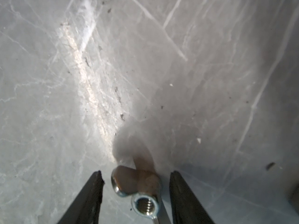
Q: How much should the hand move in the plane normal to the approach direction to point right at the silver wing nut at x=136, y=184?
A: Right 1 mm, down 3 mm.
